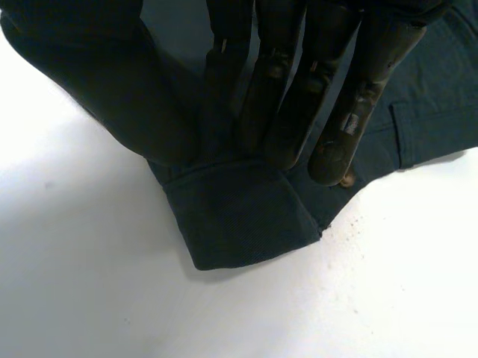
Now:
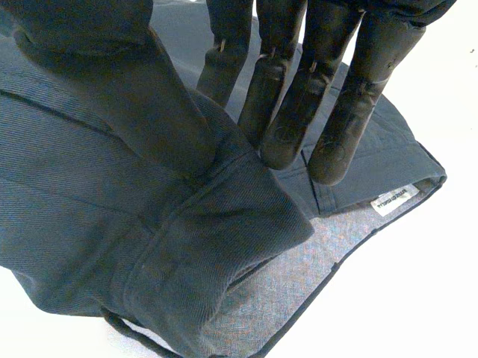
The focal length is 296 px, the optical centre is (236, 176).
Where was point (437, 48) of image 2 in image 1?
out of view
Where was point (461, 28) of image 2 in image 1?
out of view
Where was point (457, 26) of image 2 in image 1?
out of view
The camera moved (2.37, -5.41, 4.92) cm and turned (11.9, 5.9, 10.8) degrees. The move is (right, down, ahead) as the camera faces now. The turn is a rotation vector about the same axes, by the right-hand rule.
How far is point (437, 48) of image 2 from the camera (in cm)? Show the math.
In image 1: out of view, so can't triangulate
Depth ≈ 53.4 cm
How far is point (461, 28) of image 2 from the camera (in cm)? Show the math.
In image 1: out of view, so can't triangulate
Depth ≈ 50.6 cm
